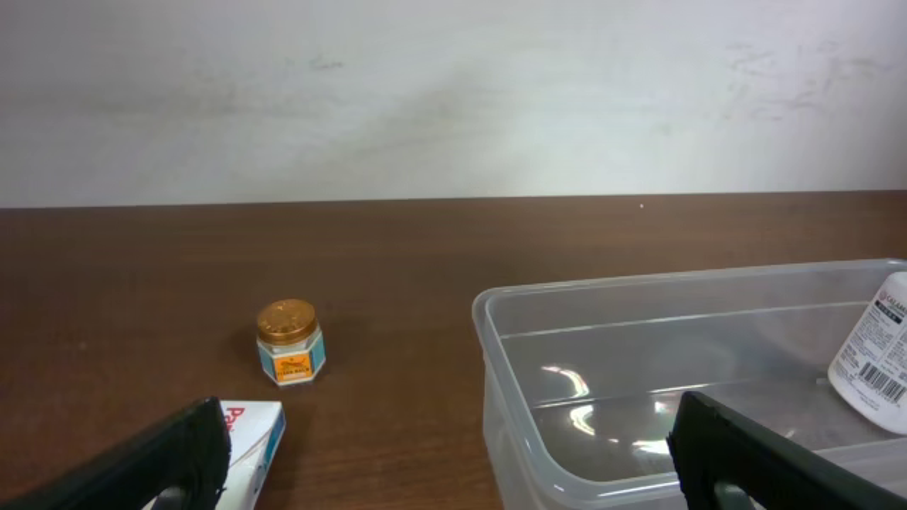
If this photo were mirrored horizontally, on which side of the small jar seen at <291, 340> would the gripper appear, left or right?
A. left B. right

A.

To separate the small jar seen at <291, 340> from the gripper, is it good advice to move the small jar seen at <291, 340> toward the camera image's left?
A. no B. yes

B.

